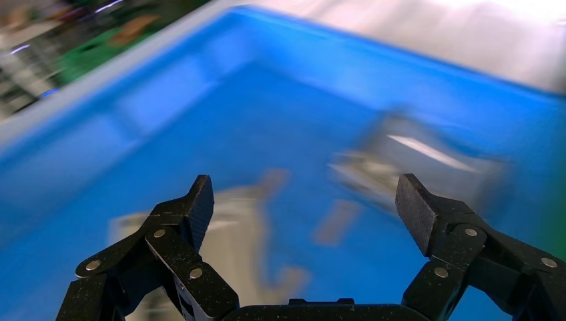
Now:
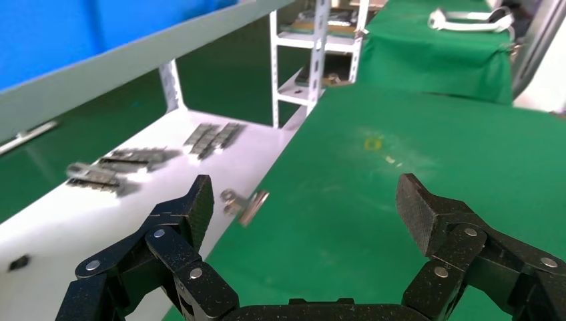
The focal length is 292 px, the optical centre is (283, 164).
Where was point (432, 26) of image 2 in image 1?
out of view
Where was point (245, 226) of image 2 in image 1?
out of view
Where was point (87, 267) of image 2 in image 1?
on the gripper
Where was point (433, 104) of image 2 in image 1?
out of view
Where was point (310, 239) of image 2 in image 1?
out of view
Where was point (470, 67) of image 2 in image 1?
out of view
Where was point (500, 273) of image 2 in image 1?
on the gripper
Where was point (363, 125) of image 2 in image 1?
out of view
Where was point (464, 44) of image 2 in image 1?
out of view
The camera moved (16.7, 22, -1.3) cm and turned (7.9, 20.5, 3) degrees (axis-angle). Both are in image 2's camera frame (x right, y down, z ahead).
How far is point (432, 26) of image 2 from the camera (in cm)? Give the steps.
Same point in image 1: out of view, so can't triangulate
Depth: about 133.1 cm
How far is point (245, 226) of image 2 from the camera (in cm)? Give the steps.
Same point in image 1: out of view, so can't triangulate
Depth: about 41.2 cm
